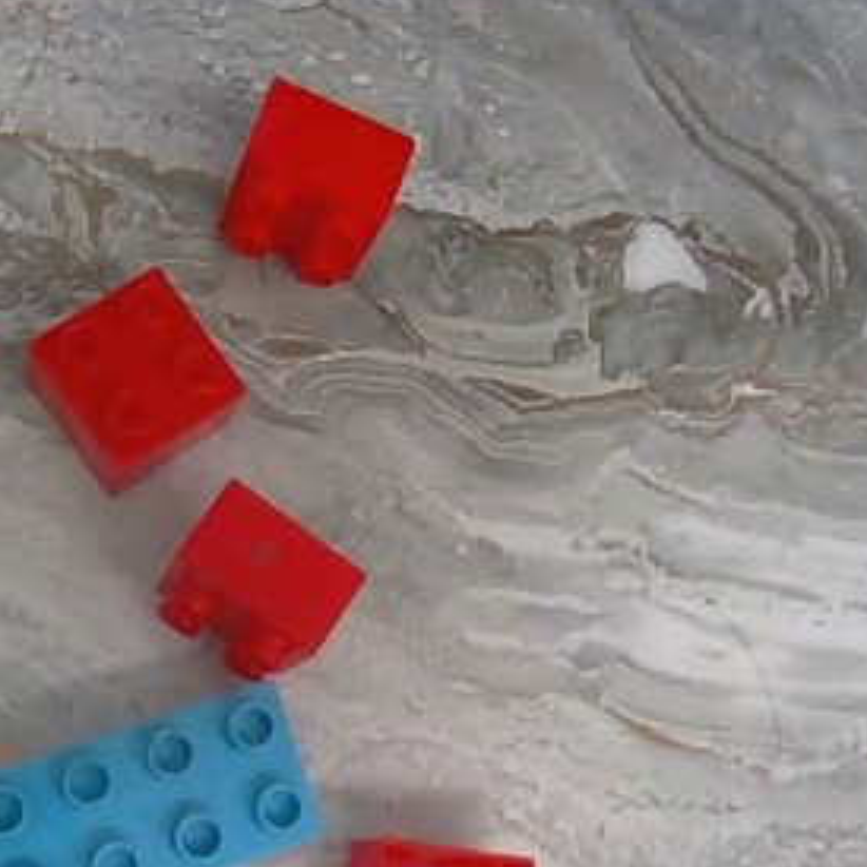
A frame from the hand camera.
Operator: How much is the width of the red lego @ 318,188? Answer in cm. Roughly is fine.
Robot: Roughly 3 centimetres.
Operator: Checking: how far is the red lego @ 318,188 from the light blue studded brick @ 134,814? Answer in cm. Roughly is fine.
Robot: Roughly 13 centimetres.
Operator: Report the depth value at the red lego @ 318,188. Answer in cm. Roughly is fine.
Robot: Roughly 25 centimetres.
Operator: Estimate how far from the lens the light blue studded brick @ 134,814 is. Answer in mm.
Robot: Roughly 229 millimetres.
